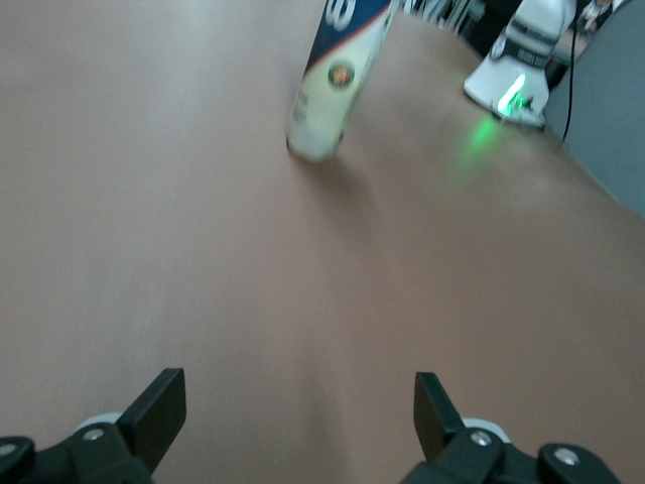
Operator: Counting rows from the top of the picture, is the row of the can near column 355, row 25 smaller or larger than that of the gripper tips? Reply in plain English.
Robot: The row number is smaller for the can near column 355, row 25.
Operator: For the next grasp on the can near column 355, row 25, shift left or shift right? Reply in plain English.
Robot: The answer is right.
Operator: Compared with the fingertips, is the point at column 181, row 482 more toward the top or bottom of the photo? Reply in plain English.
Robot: The point at column 181, row 482 is closer to the bottom edge than the fingertips.
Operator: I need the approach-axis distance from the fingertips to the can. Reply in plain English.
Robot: Estimated 10.0 inches.
